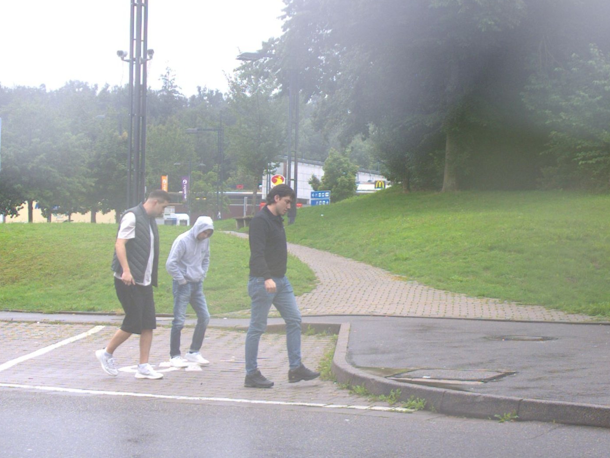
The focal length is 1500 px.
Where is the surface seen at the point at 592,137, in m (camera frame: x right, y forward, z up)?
(7.98, 41.98, 2.53)

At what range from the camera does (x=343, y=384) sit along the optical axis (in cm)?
1388

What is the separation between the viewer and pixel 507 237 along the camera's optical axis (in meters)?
30.5

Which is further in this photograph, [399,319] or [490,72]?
[490,72]

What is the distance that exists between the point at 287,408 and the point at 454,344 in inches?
170

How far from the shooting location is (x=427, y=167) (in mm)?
49607

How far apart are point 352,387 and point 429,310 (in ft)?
25.2

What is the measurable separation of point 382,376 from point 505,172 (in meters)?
38.3

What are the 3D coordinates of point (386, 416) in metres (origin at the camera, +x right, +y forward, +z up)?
(0.64, 11.84, -1.46)

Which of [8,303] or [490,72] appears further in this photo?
[490,72]

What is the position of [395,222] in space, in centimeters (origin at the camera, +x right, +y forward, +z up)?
(234, 3904, 17)

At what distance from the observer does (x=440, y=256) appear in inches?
1178

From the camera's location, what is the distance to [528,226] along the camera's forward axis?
3134 centimetres

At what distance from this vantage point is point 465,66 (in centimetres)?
4649

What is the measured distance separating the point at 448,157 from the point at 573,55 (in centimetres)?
717

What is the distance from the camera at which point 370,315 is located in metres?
20.6

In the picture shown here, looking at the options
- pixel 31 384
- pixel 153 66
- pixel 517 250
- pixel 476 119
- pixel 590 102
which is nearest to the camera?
pixel 31 384

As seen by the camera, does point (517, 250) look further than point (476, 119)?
No

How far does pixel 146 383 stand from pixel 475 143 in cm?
3716

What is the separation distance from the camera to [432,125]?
5016 cm

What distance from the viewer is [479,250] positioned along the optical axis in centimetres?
2923

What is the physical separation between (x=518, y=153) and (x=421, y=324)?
3175 centimetres

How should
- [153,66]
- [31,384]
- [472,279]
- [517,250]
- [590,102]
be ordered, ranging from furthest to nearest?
[590,102], [517,250], [472,279], [153,66], [31,384]
